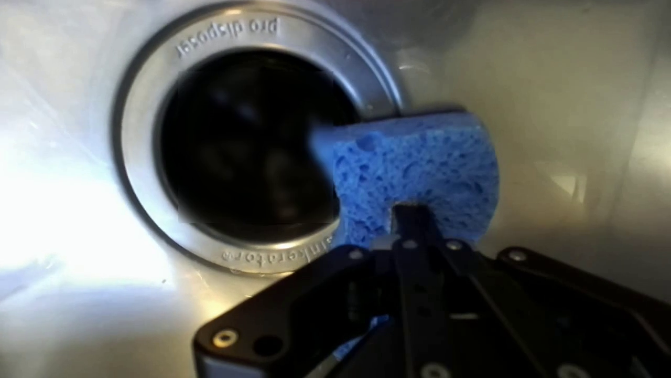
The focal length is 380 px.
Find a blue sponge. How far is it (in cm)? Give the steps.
Pixel: (419, 168)
Opposite edges: (336, 192), (498, 173)
Size in the image = √((498 − 336)² + (192 − 173)²) = 163 px
True size ≈ 6.6 cm
Distance from the camera = focal length × true size / size in the image = 380 × 6.6 / 163 = 15.4 cm
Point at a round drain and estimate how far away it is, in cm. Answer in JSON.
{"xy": [140, 152], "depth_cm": 15.7}
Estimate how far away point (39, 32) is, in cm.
13.4
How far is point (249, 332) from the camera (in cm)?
8.8
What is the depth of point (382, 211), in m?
0.16
